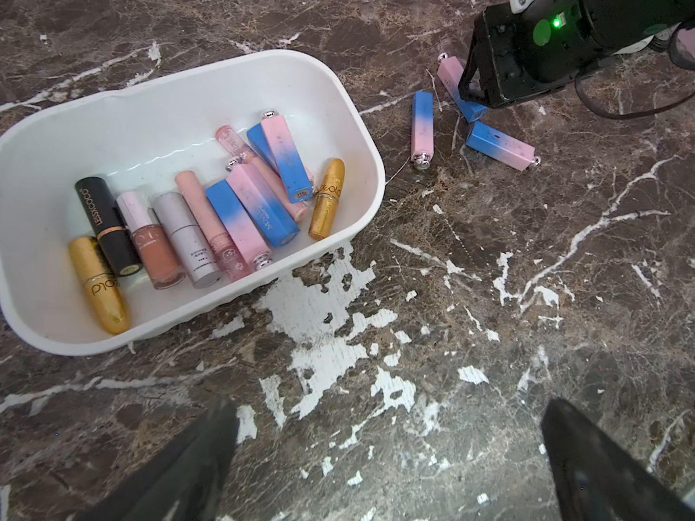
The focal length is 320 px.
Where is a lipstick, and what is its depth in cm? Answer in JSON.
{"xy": [92, 190], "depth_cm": 25.2}
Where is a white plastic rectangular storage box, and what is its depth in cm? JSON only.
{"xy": [137, 134], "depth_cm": 26.3}
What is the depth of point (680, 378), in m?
0.310
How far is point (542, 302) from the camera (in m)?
0.311
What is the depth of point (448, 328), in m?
0.288
